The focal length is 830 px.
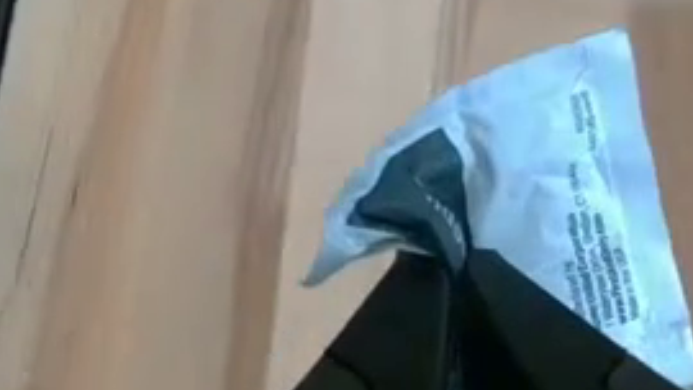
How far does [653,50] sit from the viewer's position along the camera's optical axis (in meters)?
0.21

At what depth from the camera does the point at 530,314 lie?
0.08 metres

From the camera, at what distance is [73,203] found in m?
0.24

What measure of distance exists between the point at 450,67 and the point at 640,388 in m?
0.16

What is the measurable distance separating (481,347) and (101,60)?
18.9 centimetres

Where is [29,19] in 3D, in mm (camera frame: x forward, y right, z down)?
(251, -95, -53)

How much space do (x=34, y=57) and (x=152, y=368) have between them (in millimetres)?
99

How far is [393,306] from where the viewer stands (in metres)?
0.09

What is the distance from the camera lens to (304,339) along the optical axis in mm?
220

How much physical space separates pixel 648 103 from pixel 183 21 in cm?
13.2

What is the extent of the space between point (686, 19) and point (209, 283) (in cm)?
14.5

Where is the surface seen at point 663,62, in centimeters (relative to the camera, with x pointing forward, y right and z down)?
(21.4, 8.4, -3.5)

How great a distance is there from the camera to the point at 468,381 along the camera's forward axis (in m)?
0.09

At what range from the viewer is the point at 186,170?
0.23m

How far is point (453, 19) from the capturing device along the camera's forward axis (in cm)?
22.7

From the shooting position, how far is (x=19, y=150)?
0.24 meters

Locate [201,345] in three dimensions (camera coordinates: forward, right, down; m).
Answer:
(0.225, -0.038, 0.039)

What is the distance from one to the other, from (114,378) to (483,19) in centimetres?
13.9
